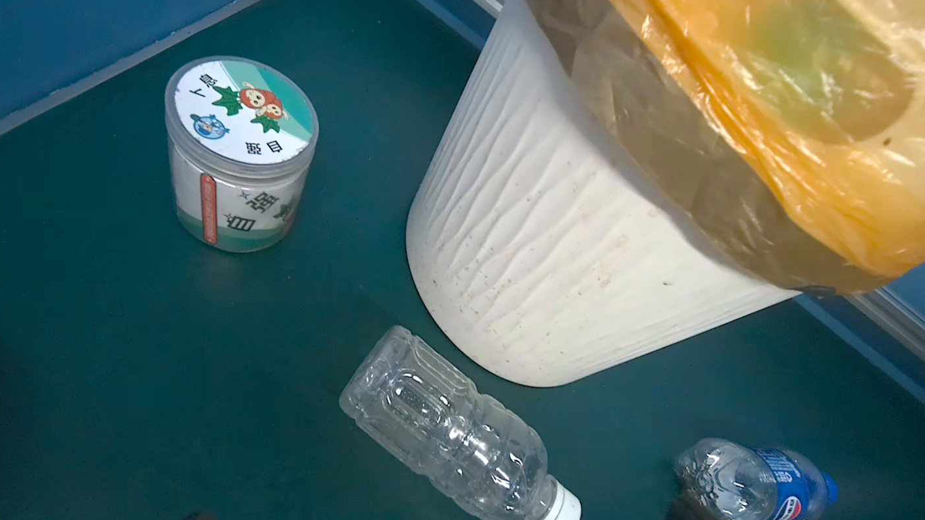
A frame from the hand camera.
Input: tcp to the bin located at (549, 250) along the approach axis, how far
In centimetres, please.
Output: 14.8 cm more.
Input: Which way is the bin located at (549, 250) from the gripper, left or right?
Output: Right for the bin located at (549, 250).
